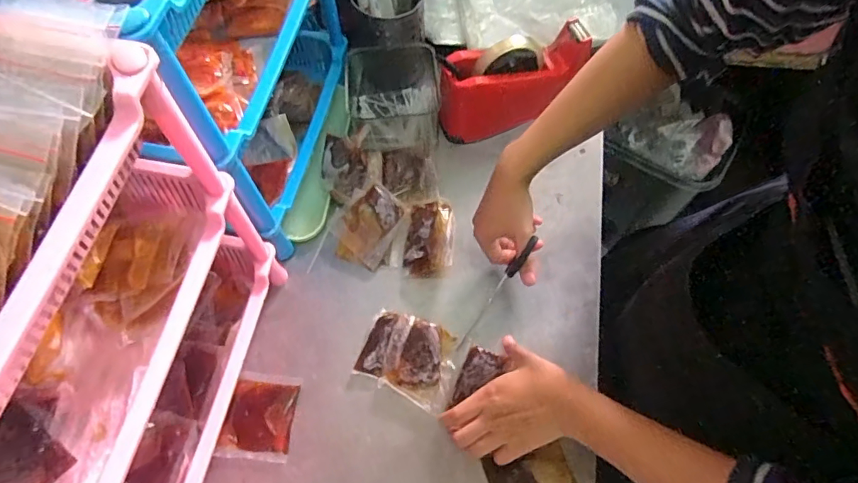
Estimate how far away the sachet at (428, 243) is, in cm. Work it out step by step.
Opposite edges: (433, 201), (427, 278)
Physical span ≈ 9.3 cm
Apparent span = √((433 - 427)² + (278 - 201)²) = 77 px
Focal length ≈ 490 px
Depth = focal length · physical span / apparent span = 490 · 9.3 / 77 = 59.2 cm
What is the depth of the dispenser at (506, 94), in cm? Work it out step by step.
Opposite edges: (439, 99), (590, 56)
Physical span ≈ 20.6 cm
Apparent span = √((590 - 439)² + (99 - 56)²) = 157 px
Depth = focal length · physical span / apparent span = 490 · 20.6 / 157 = 64.3 cm
